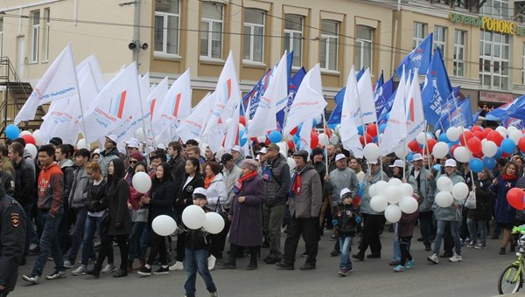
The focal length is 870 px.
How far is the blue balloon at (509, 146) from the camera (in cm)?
1692.2
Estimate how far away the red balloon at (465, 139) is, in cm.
1696.9
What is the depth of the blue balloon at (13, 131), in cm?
1676.6
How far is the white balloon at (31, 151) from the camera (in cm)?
1531.2
